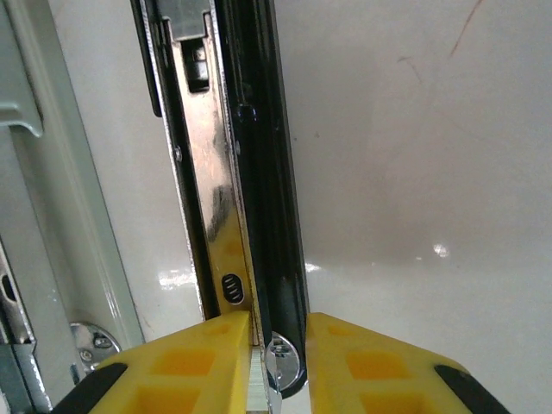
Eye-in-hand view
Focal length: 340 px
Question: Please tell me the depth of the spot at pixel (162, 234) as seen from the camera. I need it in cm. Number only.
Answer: 11.7

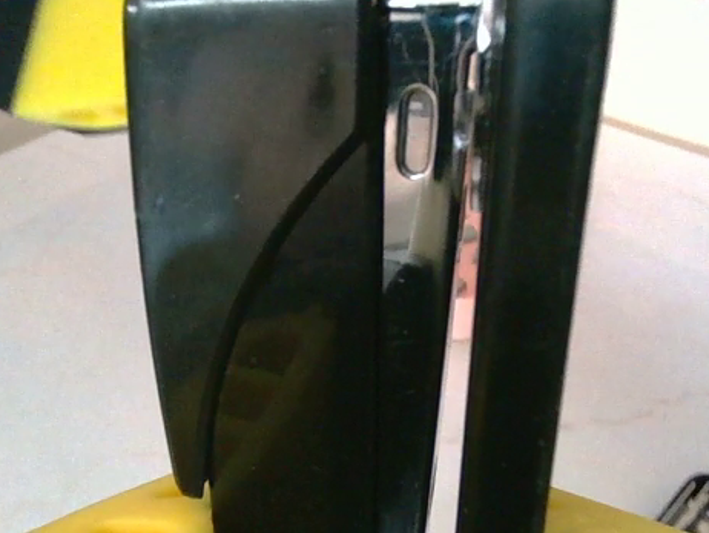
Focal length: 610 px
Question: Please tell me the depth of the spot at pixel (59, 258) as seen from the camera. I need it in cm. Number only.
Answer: 48.2

